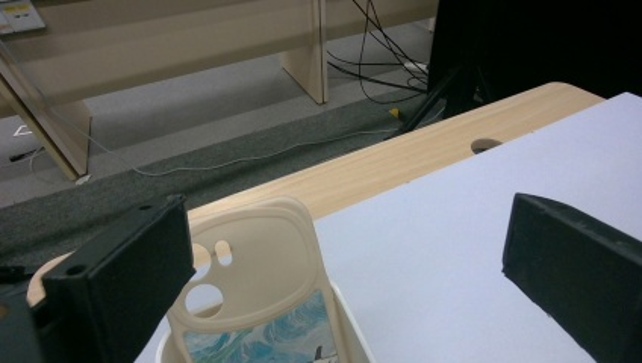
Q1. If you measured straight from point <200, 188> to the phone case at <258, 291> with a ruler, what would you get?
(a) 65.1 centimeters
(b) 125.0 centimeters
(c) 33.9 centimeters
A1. (b) 125.0 centimeters

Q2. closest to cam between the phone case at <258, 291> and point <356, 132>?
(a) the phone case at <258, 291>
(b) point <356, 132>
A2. (a) the phone case at <258, 291>

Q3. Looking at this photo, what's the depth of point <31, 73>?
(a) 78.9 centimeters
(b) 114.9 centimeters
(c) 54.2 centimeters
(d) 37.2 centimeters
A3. (b) 114.9 centimeters

